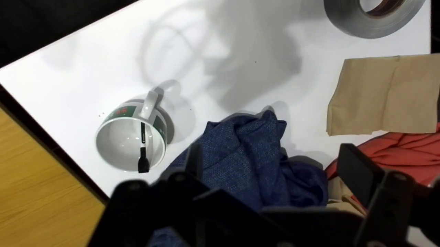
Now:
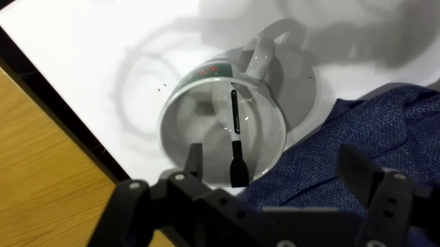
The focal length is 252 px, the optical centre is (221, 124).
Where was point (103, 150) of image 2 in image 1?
[63, 152]
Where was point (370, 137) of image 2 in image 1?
[222, 144]
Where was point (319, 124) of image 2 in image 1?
[200, 134]
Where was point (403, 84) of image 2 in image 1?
[241, 114]
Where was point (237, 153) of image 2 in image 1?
[143, 154]
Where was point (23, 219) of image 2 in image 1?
[3, 201]
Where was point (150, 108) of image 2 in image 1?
[94, 127]
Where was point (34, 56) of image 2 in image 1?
[17, 96]
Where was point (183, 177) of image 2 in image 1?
on the gripper
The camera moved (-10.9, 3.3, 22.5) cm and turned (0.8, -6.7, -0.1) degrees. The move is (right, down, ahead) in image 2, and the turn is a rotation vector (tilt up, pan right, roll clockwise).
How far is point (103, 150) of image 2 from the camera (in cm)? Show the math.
Match in image 1: (63, 152)
Lens distortion: small
Corrected for the turn = (63, 152) rotated by (-0.8, 6.7, 0.1) degrees = (101, 153)
Parallax in y = 153 - 150 = 3 px, too small to triangulate
Depth by eye ≈ 36.1 cm
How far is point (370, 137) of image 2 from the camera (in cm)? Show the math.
Match in image 1: (222, 144)
Lens distortion: small
Corrected for the turn = (222, 144) rotated by (-0.8, 6.7, 0.1) degrees = (252, 148)
Parallax in x = 252 - 370 = -118 px
Pixels from centre = 252 - 221 = 31 px
Depth = (focal length * move right - pixels from centre * move ahead) / parallax = (252 * (-10.9) - 31 * 22.5) / (-118) = (-2746.8 - 697.5) / (-118) = -3444.3 / (-118) = 29.2 cm
